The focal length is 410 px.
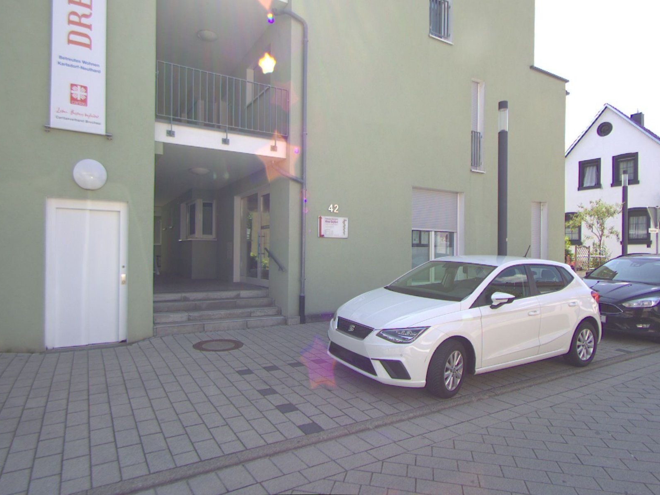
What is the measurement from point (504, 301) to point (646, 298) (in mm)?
3936

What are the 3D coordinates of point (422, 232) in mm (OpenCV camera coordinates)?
(2316, -360, 10353)

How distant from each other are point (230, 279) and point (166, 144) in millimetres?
4596

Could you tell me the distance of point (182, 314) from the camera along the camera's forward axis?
725 cm

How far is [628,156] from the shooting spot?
2238cm

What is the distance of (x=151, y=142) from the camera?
6.80 m

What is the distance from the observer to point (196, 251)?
39.5 feet

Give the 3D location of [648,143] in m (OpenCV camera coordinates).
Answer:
(16.22, -5.11, 21.43)

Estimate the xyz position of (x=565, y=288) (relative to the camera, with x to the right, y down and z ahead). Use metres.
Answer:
(3.18, 0.54, 5.63)

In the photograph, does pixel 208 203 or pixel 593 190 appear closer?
pixel 208 203

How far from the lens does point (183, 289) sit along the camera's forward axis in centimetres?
849

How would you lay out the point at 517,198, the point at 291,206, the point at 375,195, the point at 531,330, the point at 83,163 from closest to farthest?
1. the point at 531,330
2. the point at 83,163
3. the point at 291,206
4. the point at 375,195
5. the point at 517,198

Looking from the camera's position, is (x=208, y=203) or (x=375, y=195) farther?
(x=208, y=203)

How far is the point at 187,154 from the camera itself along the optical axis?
7855mm

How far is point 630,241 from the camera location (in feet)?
72.2

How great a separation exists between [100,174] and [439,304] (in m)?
5.43

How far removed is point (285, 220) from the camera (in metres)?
8.02

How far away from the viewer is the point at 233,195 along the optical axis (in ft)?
35.9

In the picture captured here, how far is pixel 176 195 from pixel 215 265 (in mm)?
3114

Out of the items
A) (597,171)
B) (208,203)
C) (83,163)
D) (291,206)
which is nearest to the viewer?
(83,163)

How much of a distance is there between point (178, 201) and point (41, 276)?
7.52m

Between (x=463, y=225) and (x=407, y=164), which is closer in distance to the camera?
(x=407, y=164)

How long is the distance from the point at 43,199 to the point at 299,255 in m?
4.36
